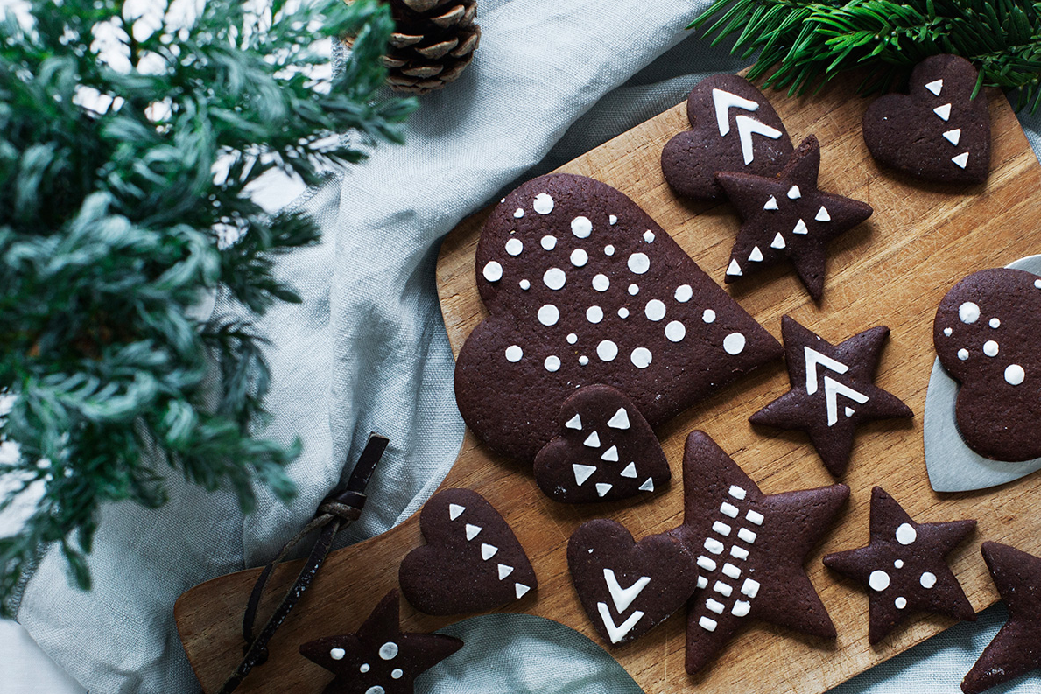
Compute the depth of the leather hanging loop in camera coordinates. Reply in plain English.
The distance between the lens and the leather hanging loop is 513 millimetres.
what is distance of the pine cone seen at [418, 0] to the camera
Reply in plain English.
From the viewpoint of this photo, the pine cone seen at [418, 0] is 490 millimetres away.
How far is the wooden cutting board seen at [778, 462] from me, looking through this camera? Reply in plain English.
The wooden cutting board seen at [778, 462] is at a depth of 526 millimetres.
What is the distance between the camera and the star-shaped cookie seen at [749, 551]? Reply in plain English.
From the viewpoint of this photo, the star-shaped cookie seen at [749, 551] is 517 millimetres away.
